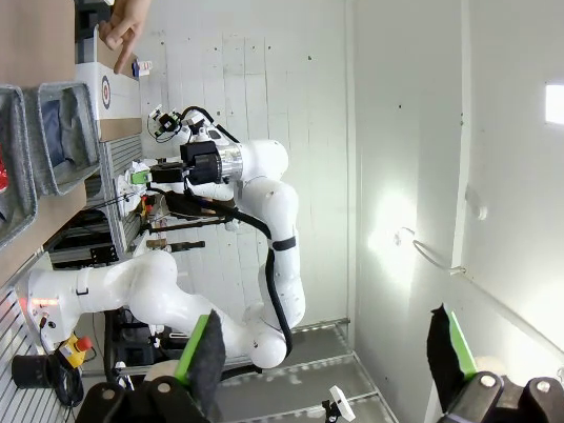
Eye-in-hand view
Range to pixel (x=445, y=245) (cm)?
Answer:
262.0 centimeters
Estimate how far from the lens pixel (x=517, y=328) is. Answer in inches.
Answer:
74.6 inches
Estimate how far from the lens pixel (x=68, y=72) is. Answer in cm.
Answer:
87.3 centimeters
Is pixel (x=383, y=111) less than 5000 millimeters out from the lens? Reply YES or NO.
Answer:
YES
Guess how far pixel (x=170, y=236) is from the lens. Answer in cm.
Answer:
293.2 centimeters
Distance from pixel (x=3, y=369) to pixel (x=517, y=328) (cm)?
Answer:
240.4 centimeters
